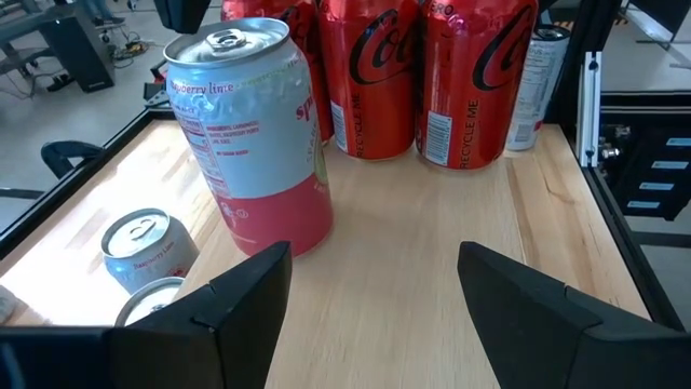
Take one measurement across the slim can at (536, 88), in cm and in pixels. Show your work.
Real size ≈ 16.1 cm
Edges: (518, 151), (554, 26)
Size in the image = √((554 - 518)² + (151 - 26)²) = 130 px
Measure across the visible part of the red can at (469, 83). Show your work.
Real size ≈ 5.9 cm
Edges: (423, 81), (519, 86)
Size in the image = √((519 - 423)² + (86 - 81)²) = 96 px
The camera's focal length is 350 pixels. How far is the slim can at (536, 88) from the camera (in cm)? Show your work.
Depth = focal length · real size / size in the image = 350 · 16.1 / 130 = 43.3 cm
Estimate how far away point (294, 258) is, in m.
0.214
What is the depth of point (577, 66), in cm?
47.4
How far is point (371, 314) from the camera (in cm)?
18.2
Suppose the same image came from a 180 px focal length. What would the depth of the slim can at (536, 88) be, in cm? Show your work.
Depth = focal length · real size / size in the image = 180 · 16.1 / 130 = 22.3 cm
